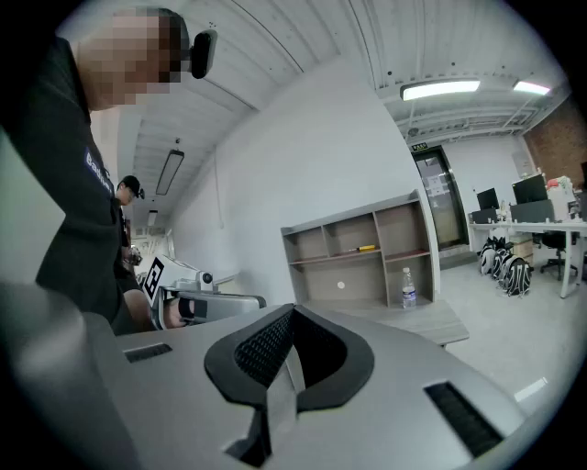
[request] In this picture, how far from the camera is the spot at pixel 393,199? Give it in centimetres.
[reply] Approximately 69.9 cm.
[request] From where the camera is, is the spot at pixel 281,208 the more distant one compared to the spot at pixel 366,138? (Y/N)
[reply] Y.
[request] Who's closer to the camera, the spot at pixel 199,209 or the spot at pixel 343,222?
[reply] The spot at pixel 343,222.
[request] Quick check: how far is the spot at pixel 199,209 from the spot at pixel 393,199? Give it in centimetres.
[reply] Approximately 242.9 cm.
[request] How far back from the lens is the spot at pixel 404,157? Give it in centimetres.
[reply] Approximately 64.4 cm.
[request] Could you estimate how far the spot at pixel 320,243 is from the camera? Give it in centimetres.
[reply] Approximately 96.2 cm.
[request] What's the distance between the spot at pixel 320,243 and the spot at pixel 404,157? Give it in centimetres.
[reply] Approximately 78.5 cm.
